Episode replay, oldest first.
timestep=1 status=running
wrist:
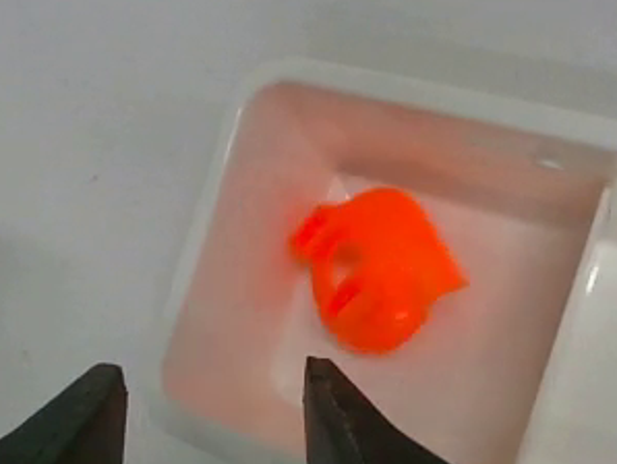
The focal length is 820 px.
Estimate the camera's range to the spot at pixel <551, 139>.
It's roughly 0.184 m from the lens.
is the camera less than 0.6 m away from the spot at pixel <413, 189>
yes
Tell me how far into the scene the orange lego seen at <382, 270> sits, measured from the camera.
0.236 m.
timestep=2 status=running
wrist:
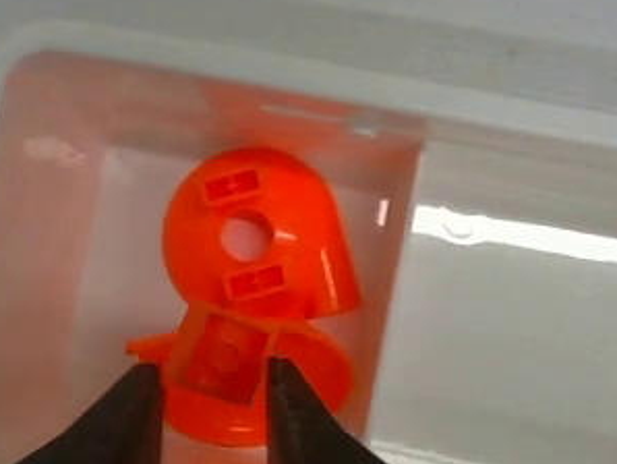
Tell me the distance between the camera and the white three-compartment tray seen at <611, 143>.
Estimated at 0.159 m.
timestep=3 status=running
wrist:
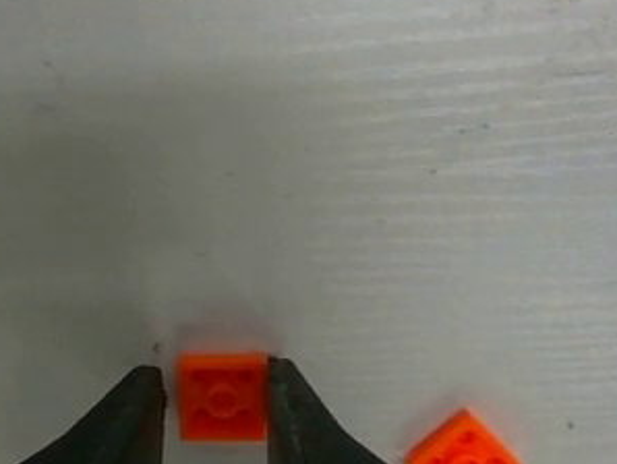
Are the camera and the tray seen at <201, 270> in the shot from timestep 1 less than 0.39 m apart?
yes
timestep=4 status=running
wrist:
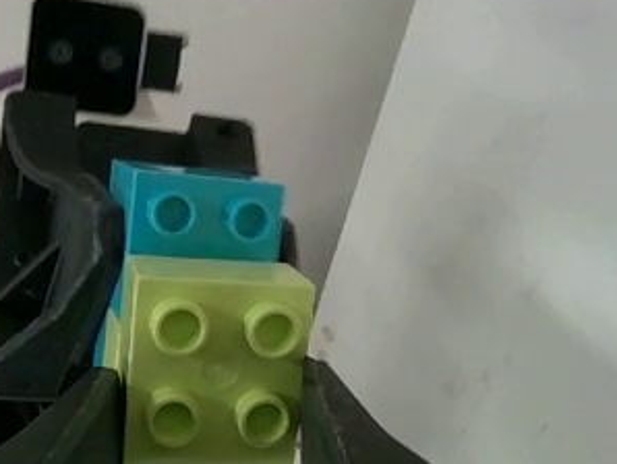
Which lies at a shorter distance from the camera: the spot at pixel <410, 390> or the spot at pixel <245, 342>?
It's the spot at pixel <245, 342>.
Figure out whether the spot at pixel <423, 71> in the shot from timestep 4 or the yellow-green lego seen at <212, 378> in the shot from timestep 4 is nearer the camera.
The yellow-green lego seen at <212, 378> in the shot from timestep 4 is the nearer one.
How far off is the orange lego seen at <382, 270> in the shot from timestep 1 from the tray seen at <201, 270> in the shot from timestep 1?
roughly 0.057 m
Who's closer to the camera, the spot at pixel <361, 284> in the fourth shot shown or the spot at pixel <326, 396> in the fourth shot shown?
The closer one is the spot at pixel <326, 396> in the fourth shot shown.
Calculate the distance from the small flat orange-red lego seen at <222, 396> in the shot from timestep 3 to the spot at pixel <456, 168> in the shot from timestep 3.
It's about 0.058 m.
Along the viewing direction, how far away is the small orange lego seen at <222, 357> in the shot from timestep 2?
I'd say 0.190 m.
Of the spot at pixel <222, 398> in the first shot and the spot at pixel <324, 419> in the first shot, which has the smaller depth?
The nearer one is the spot at pixel <324, 419> in the first shot.
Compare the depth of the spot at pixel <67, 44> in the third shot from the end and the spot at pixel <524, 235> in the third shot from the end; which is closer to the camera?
The spot at pixel <67, 44> in the third shot from the end is the nearer one.
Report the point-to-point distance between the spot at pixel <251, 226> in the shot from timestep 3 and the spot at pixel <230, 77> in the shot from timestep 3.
About 0.026 m.
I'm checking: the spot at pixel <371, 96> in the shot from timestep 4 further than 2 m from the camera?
no
